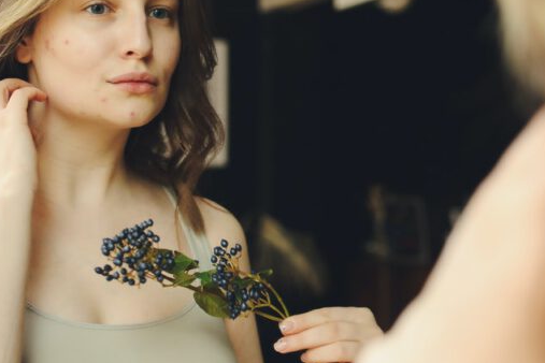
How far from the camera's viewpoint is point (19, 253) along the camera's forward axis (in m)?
1.08

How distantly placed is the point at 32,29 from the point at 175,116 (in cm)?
27

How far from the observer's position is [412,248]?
281cm

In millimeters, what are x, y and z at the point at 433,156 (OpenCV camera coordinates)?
(521, -81, 2843)

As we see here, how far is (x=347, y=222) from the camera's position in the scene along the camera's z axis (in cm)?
303

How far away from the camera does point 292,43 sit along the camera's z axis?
9.11ft

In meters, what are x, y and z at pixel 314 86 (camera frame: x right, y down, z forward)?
(0.14, -0.31, 2.89)

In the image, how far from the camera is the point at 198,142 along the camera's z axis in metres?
1.45

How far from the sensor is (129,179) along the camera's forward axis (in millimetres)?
1436

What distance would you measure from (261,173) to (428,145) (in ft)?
1.83

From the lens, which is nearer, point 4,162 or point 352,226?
point 4,162

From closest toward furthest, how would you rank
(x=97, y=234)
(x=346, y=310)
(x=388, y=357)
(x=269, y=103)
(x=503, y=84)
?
(x=388, y=357) < (x=346, y=310) < (x=97, y=234) < (x=503, y=84) < (x=269, y=103)

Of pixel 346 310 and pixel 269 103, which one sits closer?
pixel 346 310

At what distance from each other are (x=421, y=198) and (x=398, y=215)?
118 millimetres

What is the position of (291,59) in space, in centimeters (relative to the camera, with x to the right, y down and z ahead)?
(6, -39, 279)

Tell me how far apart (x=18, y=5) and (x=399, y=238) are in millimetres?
1879

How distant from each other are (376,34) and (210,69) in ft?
4.79

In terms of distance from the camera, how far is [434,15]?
2775mm

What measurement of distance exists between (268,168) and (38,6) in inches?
64.0

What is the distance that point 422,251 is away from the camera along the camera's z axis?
2773 millimetres

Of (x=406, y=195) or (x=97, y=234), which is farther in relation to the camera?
(x=406, y=195)

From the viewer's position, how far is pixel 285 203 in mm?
2880

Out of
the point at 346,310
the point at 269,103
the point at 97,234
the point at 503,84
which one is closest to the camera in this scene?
the point at 346,310
